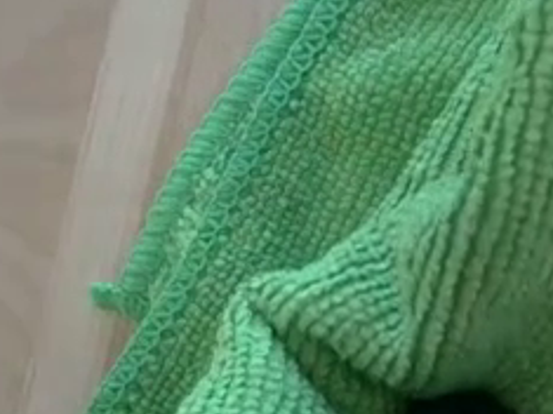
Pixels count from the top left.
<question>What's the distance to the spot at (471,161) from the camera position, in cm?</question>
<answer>8.9 centimetres</answer>
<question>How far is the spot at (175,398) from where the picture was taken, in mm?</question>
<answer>107 millimetres</answer>
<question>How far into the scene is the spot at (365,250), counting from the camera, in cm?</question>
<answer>9.4 centimetres</answer>
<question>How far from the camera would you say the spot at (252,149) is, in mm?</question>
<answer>109 millimetres</answer>
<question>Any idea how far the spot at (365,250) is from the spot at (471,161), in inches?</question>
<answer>0.7 inches</answer>
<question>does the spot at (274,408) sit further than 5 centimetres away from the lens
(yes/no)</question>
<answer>Yes</answer>
